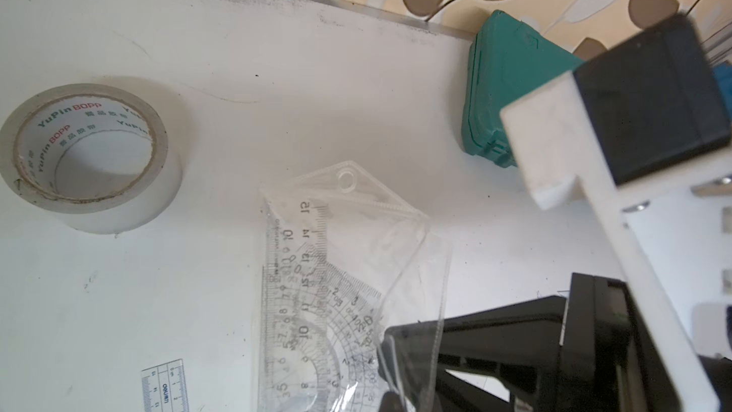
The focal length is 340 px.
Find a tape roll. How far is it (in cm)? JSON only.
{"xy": [86, 159], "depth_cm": 27.8}
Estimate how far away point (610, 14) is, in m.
0.53
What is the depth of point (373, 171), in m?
0.37
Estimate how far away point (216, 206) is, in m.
0.30
